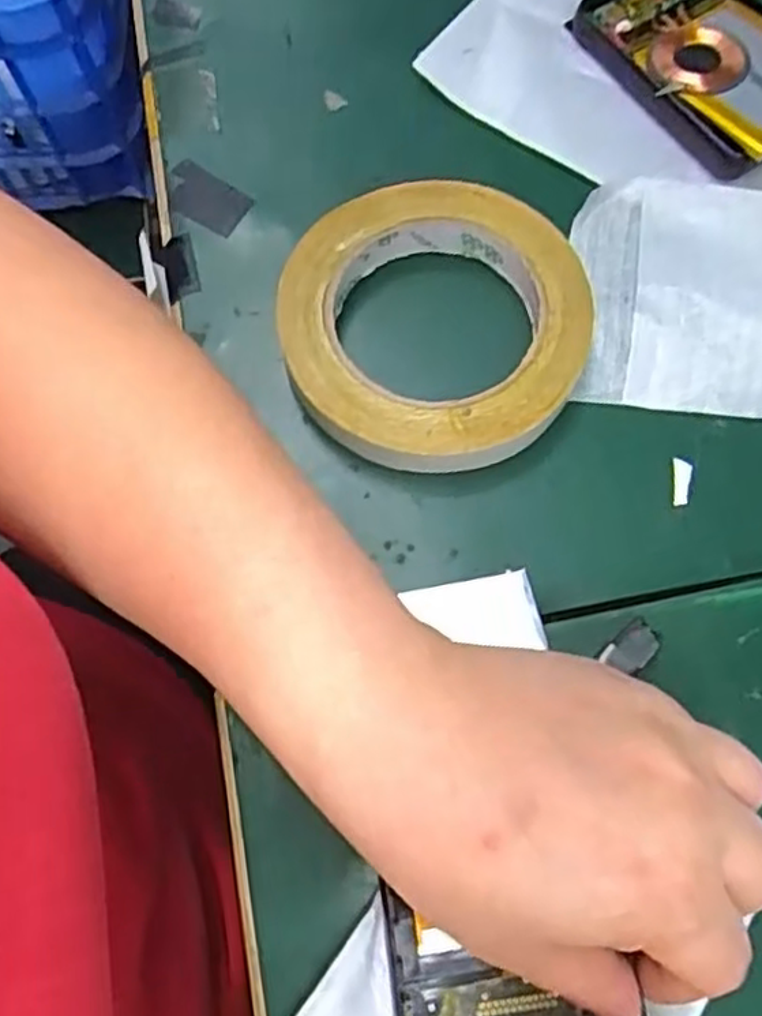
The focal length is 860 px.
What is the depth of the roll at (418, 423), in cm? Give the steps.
Edge pixels: (275, 319), (595, 319)
Physical span ≈ 12.1 cm
Apparent span = 595 − 275 = 320 px
Distance from the camera = focal length × physical span / apparent span = 860 × 12.1 / 320 = 32.5 cm
